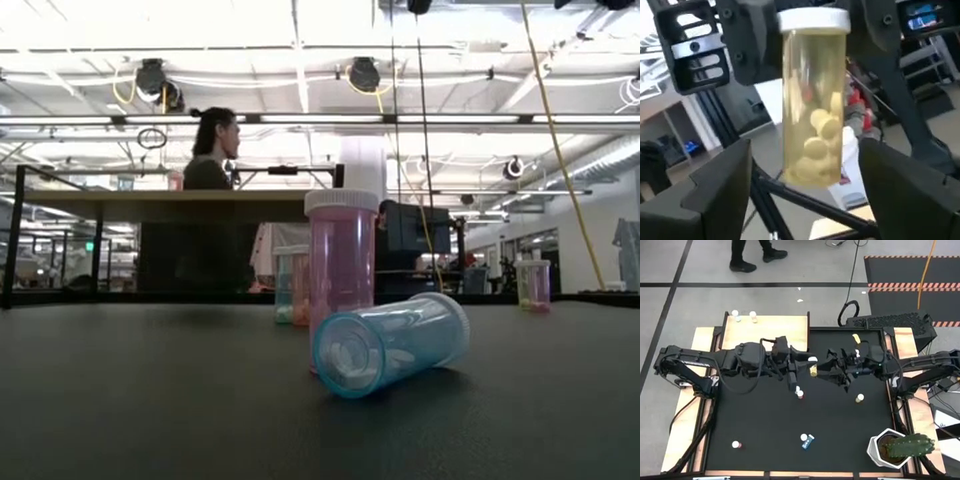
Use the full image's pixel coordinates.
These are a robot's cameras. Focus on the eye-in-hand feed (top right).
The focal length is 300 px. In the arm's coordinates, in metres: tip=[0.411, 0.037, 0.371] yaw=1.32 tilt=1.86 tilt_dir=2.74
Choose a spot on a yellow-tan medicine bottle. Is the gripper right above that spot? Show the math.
Yellow-tan medicine bottle: pixel (813, 106)
Going straight down, the gripper lands at: (804, 149)
Error right in the image: about 0.009 m
Error up in the image: about -0.005 m (measured parallel to the ground, though from here the point appears above the landing spot)
Image right, in the arm's axes = (cos(yaw), sin(yaw)) = (cos(1.32), sin(1.32)) = (0.248, 0.969)
Image up, in the arm's axes = (-sin(yaw), cos(yaw)) = (-0.969, 0.248)
Move = error right * image right + error up * image up = 0.009 * (0.248, 0.969) + (-0.005) * (-0.969, 0.248) = (0.007, 0.007) m
Goal = tip + move = (0.411, 0.037) + (0.007, 0.007) = (0.418, 0.044) m
Distance to move = sqrt(0.007^2 + 0.007^2) = 0.010 m
Lined up (within 0.02 m)? 0.010 < 0.02, so yes
